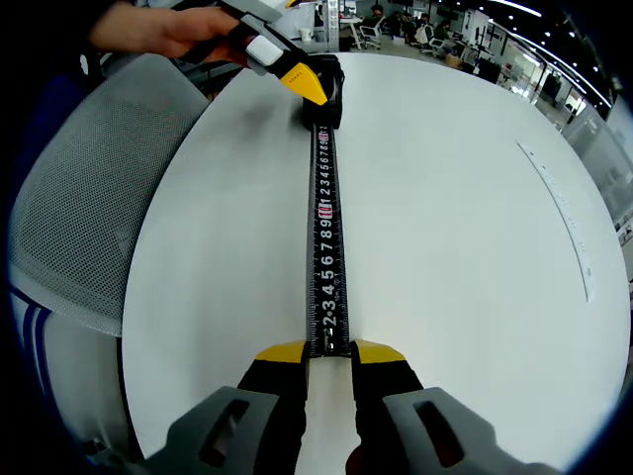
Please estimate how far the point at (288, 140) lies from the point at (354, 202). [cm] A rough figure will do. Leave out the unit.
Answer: 12
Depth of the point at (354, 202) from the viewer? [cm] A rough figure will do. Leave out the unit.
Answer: 17
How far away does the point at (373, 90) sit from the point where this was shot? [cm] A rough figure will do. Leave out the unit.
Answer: 27
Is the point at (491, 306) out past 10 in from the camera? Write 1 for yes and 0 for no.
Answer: 0
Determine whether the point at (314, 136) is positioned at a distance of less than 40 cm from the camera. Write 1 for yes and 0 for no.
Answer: 1
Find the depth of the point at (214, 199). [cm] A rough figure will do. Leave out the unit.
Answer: 19
